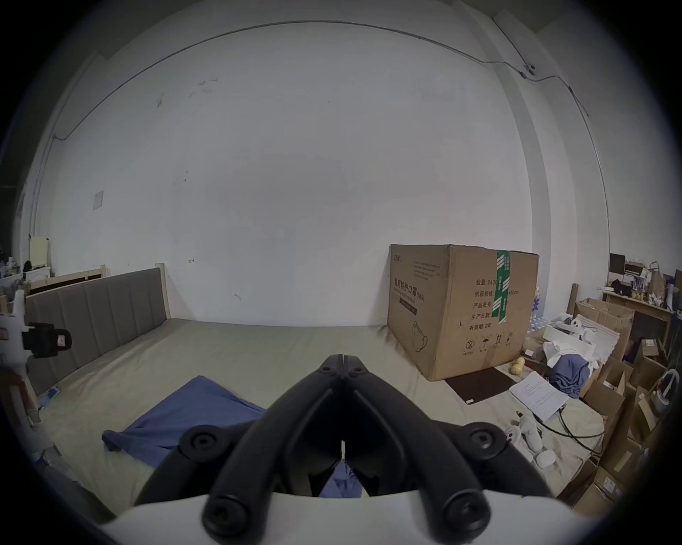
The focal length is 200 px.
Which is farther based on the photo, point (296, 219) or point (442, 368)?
point (296, 219)

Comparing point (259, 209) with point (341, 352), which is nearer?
point (341, 352)

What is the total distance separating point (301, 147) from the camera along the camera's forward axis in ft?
3.464

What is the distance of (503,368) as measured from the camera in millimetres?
620

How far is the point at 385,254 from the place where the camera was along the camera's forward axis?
1.191 meters

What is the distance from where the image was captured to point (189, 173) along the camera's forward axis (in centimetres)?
99.7

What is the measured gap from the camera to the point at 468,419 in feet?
1.331

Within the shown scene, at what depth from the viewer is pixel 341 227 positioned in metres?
1.146

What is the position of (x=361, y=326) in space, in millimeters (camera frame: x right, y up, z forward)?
(125, -327, 1190)

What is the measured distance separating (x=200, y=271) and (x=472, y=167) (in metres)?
2.027

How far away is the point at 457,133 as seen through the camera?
1105 millimetres

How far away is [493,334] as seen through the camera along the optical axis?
24.62 inches

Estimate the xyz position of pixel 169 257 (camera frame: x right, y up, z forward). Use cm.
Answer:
(-117.0, 10.4, 105.3)

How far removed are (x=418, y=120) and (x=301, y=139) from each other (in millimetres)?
821

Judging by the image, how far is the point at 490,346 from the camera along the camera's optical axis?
2.074ft

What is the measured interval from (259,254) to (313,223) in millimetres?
363

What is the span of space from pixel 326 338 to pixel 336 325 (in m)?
0.207

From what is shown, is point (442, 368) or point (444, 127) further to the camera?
point (444, 127)

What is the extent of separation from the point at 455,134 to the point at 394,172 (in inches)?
25.83

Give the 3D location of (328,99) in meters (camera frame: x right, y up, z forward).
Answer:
(-0.080, 1.157, 1.017)

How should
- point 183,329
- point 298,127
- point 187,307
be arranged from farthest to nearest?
point 187,307 → point 298,127 → point 183,329

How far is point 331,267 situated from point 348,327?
373mm

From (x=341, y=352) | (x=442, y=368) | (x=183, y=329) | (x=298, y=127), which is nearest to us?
(x=442, y=368)
